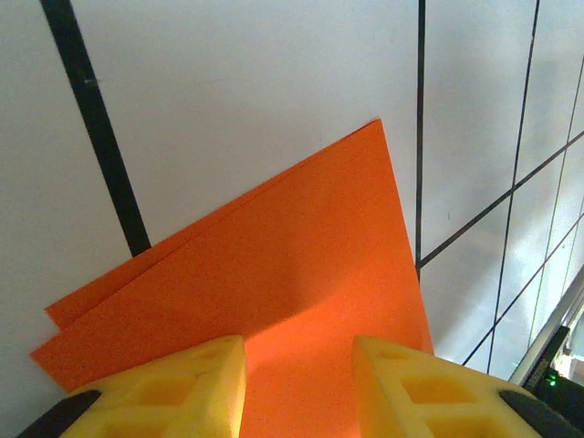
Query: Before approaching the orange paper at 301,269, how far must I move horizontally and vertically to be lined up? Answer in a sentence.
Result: The move is 0.2 cm to the right and 1.5 cm up.
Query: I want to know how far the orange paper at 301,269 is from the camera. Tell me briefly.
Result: Around 10.1 cm.
